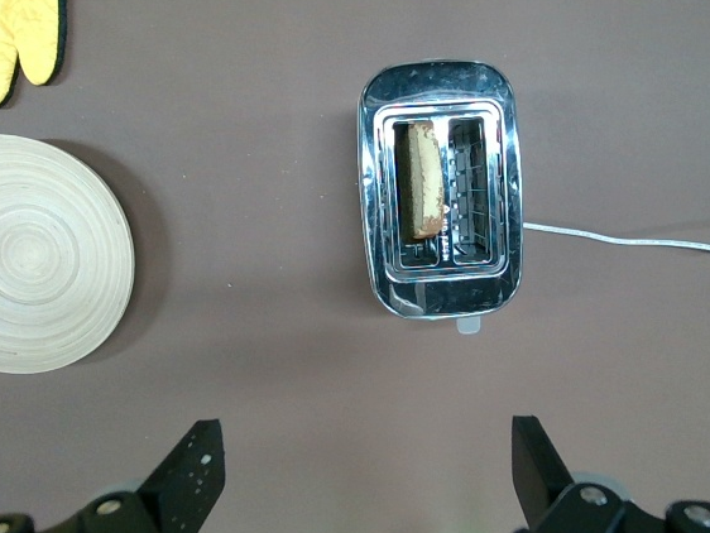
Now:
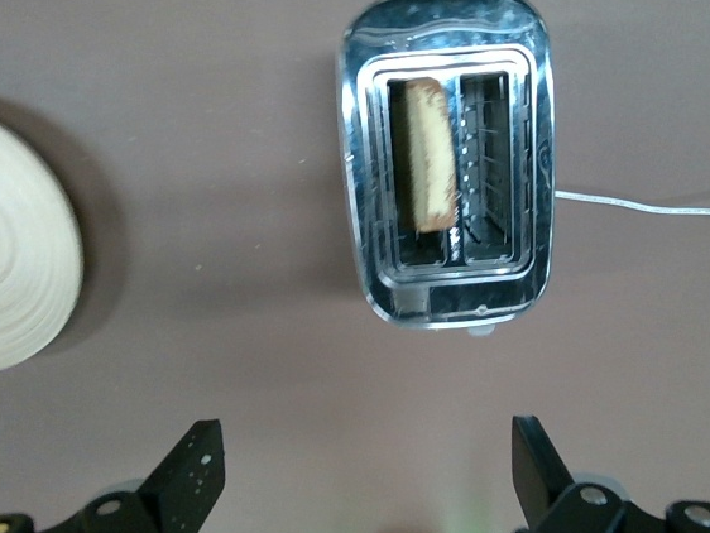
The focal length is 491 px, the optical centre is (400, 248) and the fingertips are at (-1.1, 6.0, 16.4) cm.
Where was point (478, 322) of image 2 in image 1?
[464, 314]
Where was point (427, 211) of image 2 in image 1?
[423, 216]
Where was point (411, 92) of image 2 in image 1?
[411, 130]
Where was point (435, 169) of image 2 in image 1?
[429, 183]
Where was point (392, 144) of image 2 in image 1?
[396, 172]
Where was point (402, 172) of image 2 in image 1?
[405, 196]
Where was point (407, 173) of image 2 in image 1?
[408, 196]
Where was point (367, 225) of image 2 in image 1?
[376, 232]
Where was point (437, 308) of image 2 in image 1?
[431, 302]
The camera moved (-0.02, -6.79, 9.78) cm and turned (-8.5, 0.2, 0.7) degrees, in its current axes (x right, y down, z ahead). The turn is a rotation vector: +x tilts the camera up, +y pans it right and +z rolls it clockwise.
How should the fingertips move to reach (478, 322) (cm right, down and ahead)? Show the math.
In image 1: (464, 314)
Lens distortion: small
Corrected for the turn = (464, 314) rotated by (8.5, -0.2, -0.7) degrees = (462, 240)
Shift in y = 240 - 322 = -82 px
Pixels from centre = 240 - 248 = -8 px
Depth = (focal length * move down - pixels from centre * move ahead) / shift = (491 * (-6.79) - (-8) * 9.78) / (-82) = (-3333.89 - (-78.24)) / (-82) = -3255.65 / (-82) = 39.7 cm
Right of the camera = (x - centre x) * depth / focal length = (478 - 400) * 39.7 / 491 = 6.3 cm
Down from the camera = (y - centre y) * depth / focal length = (322 - 248) * 39.7 / 491 = 6.0 cm
From the fingertips = (right, down, depth) - fingertips = (6.3, 6.0, 39.7) - (-1.1, 6.0, 16.4) = (7.4, 0.0, 23.3) cm
Would the fingertips close on that exact spot? no
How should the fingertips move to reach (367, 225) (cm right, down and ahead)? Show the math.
In image 1: (376, 232)
Lens distortion: small
Corrected for the turn = (376, 232) rotated by (8.5, -0.2, -0.7) degrees = (373, 158)
Shift in y = 158 - 225 = -67 px
Pixels from centre = 158 - 248 = -90 px
Depth = (focal length * move down - pixels from centre * move ahead) / shift = (491 * (-6.79) - (-90) * 9.78) / (-67) = (-3333.89 - (-880.2)) / (-67) = -2453.69 / (-67) = 36.6 cm
Right of the camera = (x - centre x) * depth / focal length = (367 - 400) * 36.6 / 491 = -2.5 cm
Down from the camera = (y - centre y) * depth / focal length = (225 - 248) * 36.6 / 491 = -1.7 cm
From the fingertips = (right, down, depth) - fingertips = (-2.5, -1.7, 36.6) - (-1.1, 6.0, 16.4) = (-1.4, -7.7, 20.2) cm
Would the fingertips close on that exact spot? no
